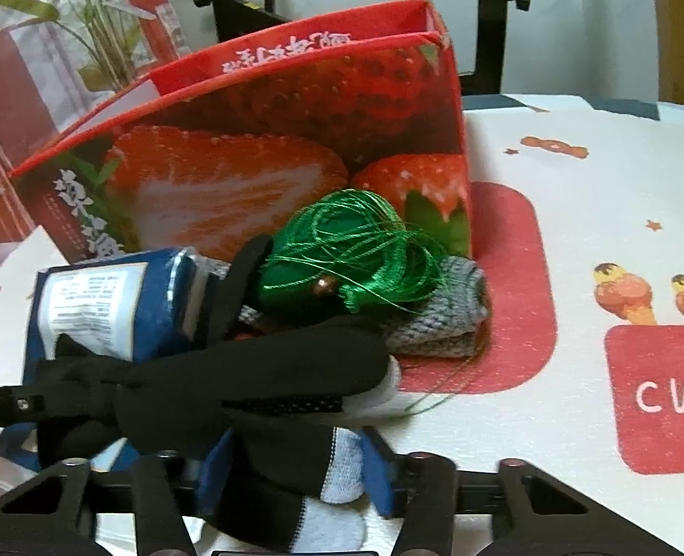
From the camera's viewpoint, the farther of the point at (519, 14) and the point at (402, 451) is the point at (519, 14).
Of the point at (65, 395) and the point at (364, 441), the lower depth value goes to the point at (364, 441).
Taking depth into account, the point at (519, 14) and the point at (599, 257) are 39.9 inches apart.
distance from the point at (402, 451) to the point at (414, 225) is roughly 4.6 inches
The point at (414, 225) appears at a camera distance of 8.8 inches.
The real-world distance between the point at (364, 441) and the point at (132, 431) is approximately 4.0 inches.
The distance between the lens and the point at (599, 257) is 8.4 inches.
